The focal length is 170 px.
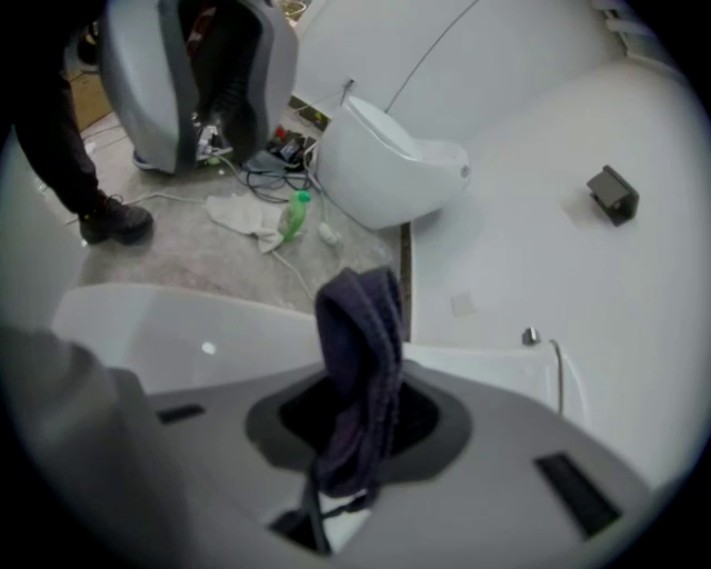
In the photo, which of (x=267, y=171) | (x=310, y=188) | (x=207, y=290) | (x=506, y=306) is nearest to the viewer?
(x=207, y=290)

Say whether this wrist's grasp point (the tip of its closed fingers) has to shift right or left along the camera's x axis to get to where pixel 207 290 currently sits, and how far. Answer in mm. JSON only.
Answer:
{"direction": "left", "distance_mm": 424}

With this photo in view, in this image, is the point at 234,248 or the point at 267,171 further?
the point at 267,171

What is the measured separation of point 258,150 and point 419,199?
29.18 inches

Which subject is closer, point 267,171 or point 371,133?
point 371,133

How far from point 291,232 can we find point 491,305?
74.9cm

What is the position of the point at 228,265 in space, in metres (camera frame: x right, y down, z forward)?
(-0.399, -0.051, 0.445)

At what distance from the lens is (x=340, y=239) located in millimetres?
771

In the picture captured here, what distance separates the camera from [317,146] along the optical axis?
0.667 meters

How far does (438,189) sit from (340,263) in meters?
0.520

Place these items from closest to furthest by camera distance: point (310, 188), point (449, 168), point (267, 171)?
1. point (449, 168)
2. point (267, 171)
3. point (310, 188)

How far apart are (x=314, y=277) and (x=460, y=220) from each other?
2.551ft

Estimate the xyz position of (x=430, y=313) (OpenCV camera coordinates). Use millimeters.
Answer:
(318, 141, 687)

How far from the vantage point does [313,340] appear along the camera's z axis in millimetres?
120

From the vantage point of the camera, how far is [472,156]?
829mm

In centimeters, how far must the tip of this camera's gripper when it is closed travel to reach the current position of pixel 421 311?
69.6

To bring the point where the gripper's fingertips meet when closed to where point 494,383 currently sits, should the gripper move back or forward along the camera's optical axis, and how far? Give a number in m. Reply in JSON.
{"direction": "forward", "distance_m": 0.080}

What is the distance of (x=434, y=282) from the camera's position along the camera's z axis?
0.746m

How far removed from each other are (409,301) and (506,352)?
61.5 cm

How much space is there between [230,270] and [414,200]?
745 millimetres

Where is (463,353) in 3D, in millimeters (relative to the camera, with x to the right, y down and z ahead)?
(178, 121, 241)

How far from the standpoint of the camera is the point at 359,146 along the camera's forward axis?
1.798 feet

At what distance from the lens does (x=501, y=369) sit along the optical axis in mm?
190

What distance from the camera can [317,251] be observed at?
2.190 feet

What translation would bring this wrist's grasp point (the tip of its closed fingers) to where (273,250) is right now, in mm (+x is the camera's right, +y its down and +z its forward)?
(-287, -162, 446)

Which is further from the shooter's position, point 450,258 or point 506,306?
point 450,258

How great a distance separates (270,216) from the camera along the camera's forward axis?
57.9 cm
